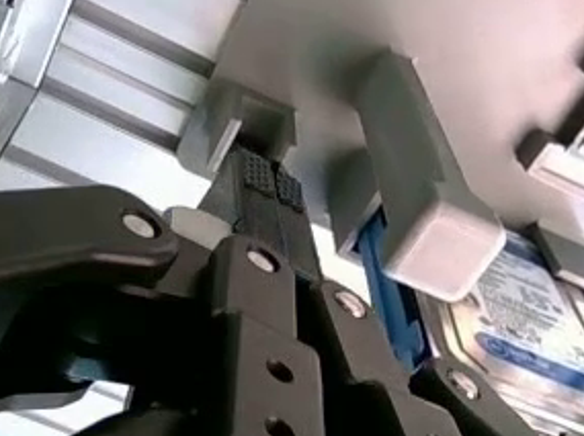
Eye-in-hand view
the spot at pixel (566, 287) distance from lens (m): 0.375
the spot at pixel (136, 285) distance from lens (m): 0.110
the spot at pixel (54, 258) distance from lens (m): 0.097
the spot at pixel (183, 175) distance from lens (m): 0.391
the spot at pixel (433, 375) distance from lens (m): 0.122
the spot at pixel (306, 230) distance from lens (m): 0.152
